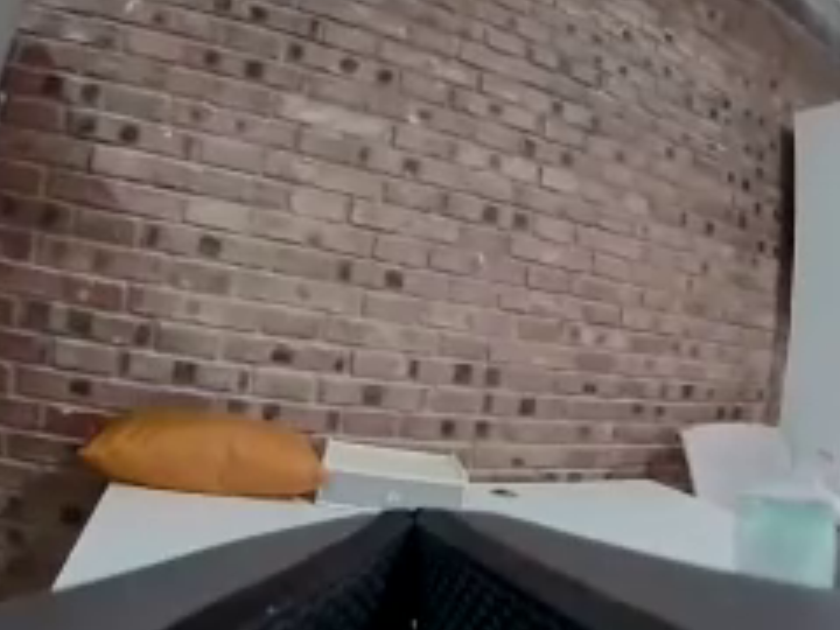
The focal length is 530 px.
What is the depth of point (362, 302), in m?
1.05
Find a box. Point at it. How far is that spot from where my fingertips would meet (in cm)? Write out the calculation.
Where the fingertips would meet: pixel (457, 505), depth ~ 11.0 cm
Box: pixel (362, 474), depth ~ 83.6 cm
Forward = object depth - fingertip depth = 83.6 - 11.0 = 72.6 cm
Right of the fingertips ~ -10.5 cm
Down from the fingertips ~ 29.8 cm
Straight-line distance = sqrt(forward**2 + right**2 + down**2) = sqrt(72.6**2 + (-10.5)**2 + 29.8**2) = 79.2 cm
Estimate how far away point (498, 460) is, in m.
1.15
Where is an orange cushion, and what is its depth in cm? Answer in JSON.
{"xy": [159, 449], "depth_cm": 73.2}
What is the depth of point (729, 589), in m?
0.07
